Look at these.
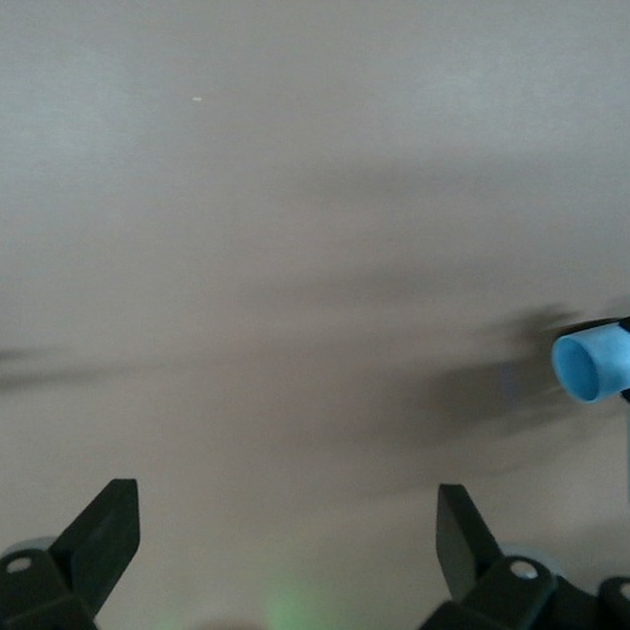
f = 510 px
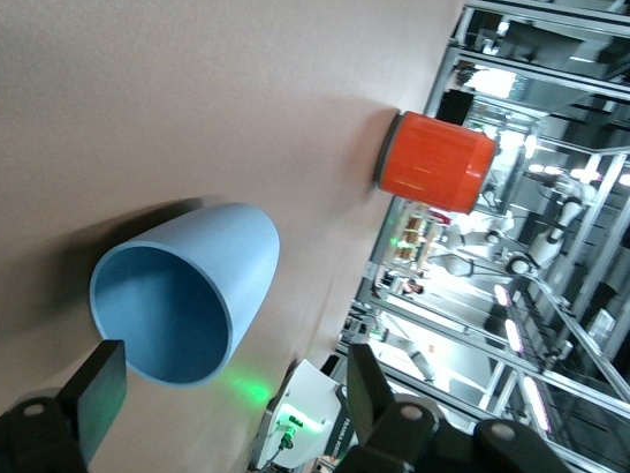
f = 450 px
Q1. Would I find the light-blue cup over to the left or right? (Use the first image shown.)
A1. Right

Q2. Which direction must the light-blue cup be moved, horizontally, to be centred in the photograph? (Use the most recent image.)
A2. Right

